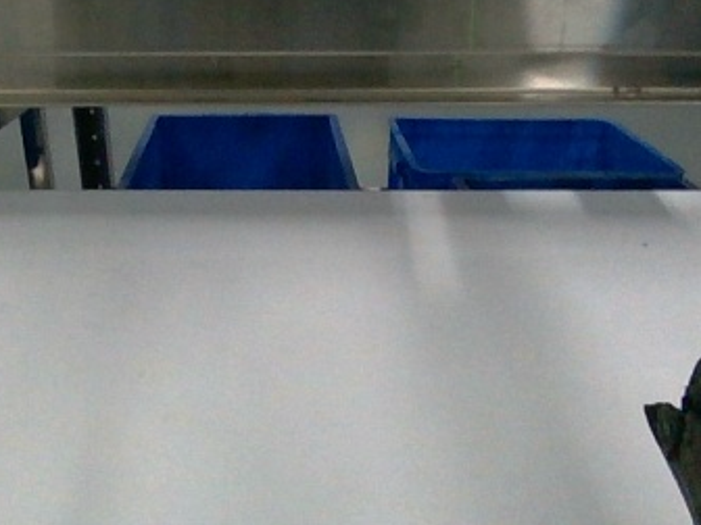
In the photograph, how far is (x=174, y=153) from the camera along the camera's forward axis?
1.519 m

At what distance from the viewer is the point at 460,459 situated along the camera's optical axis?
1.284 feet

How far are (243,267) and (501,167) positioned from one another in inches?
44.81

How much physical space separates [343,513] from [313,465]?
0.030m

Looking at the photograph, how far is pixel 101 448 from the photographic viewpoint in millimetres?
383

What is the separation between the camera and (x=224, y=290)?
492 mm

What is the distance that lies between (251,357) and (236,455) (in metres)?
0.069

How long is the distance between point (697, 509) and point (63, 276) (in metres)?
0.445

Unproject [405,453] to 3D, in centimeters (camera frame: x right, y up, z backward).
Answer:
(2.4, -8.6, -39.3)

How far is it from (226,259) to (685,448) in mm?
431

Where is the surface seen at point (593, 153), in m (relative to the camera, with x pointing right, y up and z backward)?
(0.442, 0.204, -1.599)

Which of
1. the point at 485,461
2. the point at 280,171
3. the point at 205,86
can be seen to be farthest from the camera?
the point at 280,171

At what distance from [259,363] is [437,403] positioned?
0.300 feet

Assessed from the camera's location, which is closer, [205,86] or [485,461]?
[485,461]

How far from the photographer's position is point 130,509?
1.169 ft

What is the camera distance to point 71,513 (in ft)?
1.154

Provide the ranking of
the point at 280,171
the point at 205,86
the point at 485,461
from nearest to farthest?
the point at 485,461 < the point at 205,86 < the point at 280,171

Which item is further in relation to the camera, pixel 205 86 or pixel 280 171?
pixel 280 171

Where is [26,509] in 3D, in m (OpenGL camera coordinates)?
(-0.138, -0.105, -0.352)

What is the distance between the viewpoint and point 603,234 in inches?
22.14

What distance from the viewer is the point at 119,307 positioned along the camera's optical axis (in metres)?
0.474

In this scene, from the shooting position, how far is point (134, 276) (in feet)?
1.643
